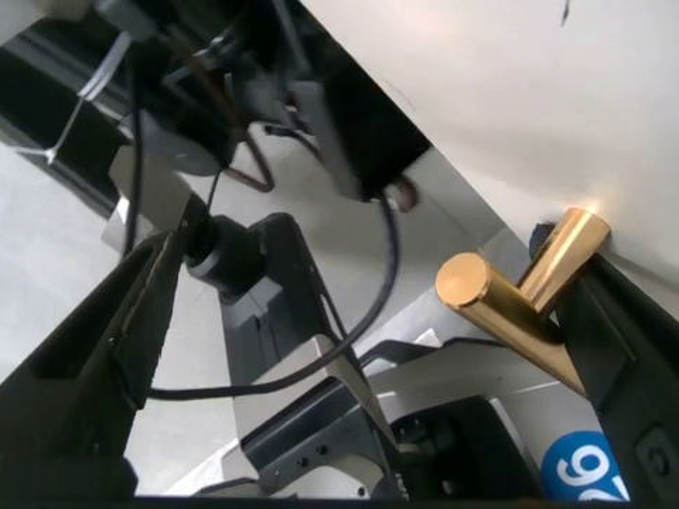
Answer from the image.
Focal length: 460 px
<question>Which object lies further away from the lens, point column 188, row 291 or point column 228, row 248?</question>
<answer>Point column 188, row 291 sits farther back.</answer>
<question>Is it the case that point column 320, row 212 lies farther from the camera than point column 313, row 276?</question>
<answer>Yep.</answer>
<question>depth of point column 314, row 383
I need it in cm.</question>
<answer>The depth is 43.6 centimetres.</answer>
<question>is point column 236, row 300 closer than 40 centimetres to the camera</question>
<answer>Nope.</answer>
